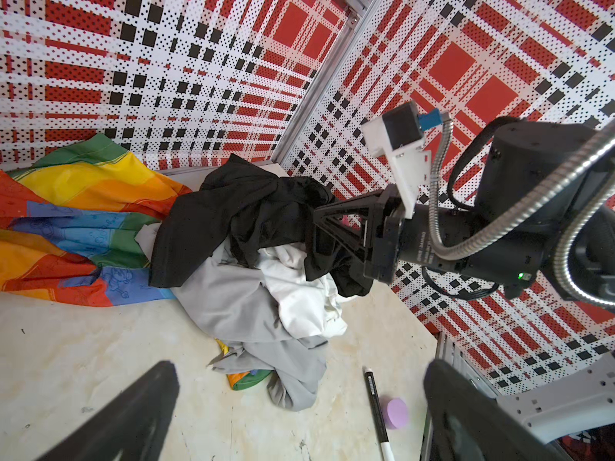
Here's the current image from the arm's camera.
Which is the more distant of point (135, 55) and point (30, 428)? point (135, 55)
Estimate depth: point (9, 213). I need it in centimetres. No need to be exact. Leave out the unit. 31
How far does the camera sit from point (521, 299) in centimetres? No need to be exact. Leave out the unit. 67
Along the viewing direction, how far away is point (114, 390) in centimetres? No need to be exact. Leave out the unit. 30
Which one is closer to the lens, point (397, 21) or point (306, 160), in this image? point (397, 21)
